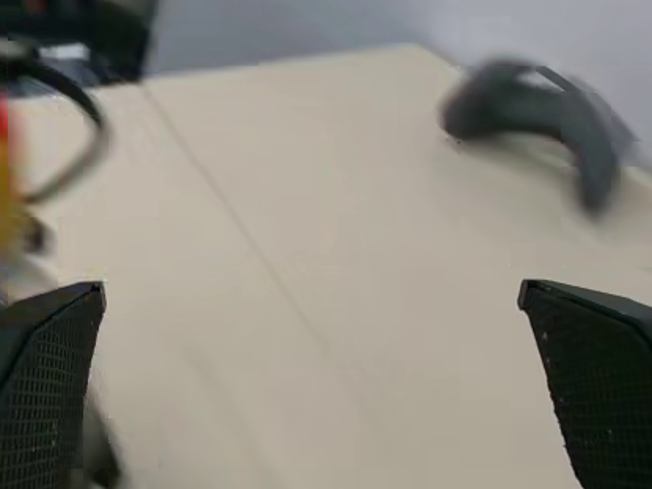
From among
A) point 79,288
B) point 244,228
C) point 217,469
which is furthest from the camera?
point 244,228

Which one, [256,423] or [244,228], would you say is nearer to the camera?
[256,423]

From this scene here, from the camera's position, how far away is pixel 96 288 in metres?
0.096

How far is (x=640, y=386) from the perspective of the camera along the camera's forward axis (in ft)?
0.256

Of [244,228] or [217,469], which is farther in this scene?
[244,228]

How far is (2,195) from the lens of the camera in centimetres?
12.4

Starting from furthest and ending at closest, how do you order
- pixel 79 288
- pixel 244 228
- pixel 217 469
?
pixel 244 228, pixel 217 469, pixel 79 288

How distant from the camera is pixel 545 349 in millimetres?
101

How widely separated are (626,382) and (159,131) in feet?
1.855

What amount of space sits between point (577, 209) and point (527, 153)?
9.3cm

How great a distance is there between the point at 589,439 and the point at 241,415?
0.909ft

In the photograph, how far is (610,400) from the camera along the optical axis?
0.084 metres

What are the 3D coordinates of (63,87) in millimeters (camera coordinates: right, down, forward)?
(-84, -50, 192)

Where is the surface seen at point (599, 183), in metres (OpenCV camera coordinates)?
(0.217, -0.049, 0.529)

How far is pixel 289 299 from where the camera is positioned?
0.427 meters

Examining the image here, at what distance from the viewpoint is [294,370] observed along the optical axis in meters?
0.377

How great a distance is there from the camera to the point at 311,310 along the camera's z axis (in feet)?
1.379

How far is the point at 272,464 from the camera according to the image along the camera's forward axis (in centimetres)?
32.4

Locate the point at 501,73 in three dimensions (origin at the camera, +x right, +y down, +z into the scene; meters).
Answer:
(0.158, -0.155, 0.586)

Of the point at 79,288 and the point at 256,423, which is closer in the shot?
the point at 79,288

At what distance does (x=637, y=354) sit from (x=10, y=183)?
116 mm

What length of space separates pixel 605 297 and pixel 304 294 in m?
0.346

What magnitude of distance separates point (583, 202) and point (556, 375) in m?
0.488
